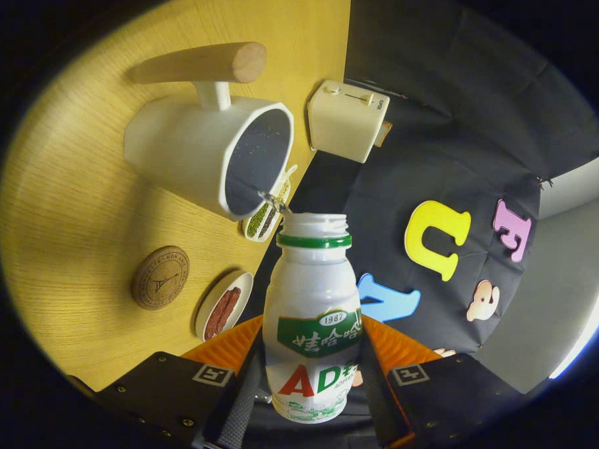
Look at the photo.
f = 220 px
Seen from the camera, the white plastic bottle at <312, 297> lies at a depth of 3.6 in.
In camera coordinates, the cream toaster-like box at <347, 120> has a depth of 14.3 in.
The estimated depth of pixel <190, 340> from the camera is 12.4 in.
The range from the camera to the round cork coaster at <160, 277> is 7.6 in.
